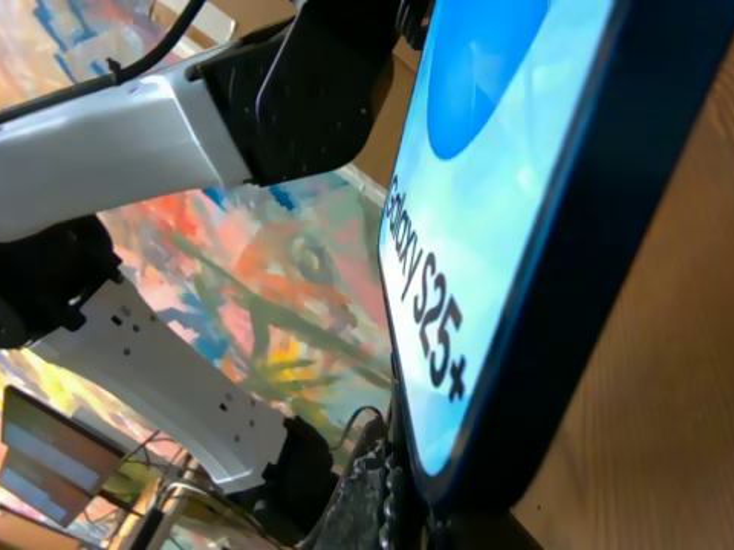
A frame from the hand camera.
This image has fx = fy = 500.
Which of these is closer to the viewer: point (x=66, y=500) or point (x=306, y=306)? Point (x=306, y=306)
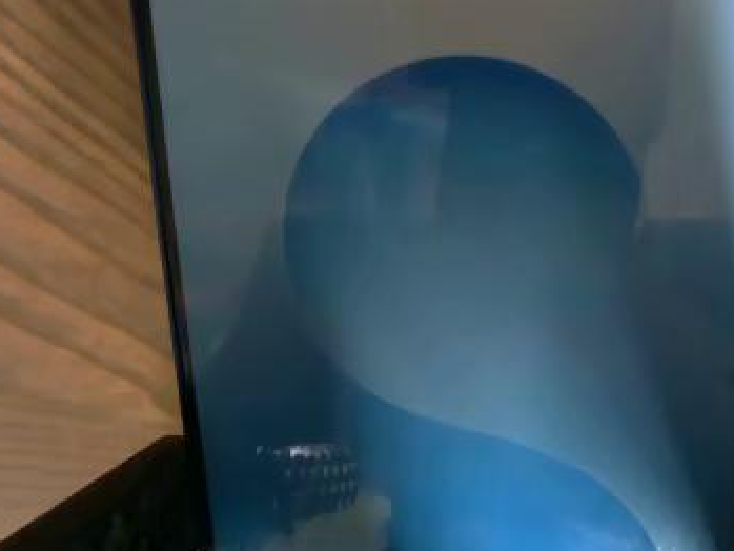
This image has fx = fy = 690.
Which of these is closer to the viewer: point (x=486, y=503) or point (x=95, y=53)? Point (x=486, y=503)
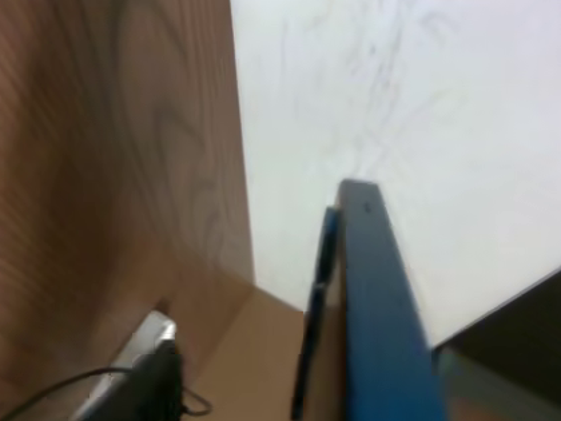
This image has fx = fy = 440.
Which of these is closer to the viewer: point (x=509, y=16) or point (x=229, y=99)? Point (x=509, y=16)
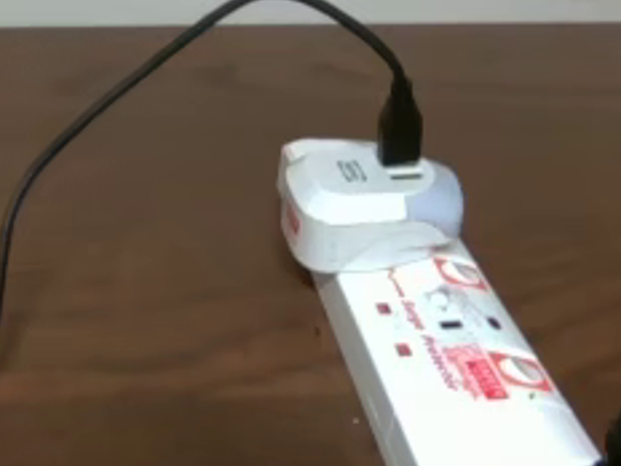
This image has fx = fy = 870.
Which of these is closer to the viewer: point (x=317, y=89) or point (x=199, y=317)? Point (x=199, y=317)
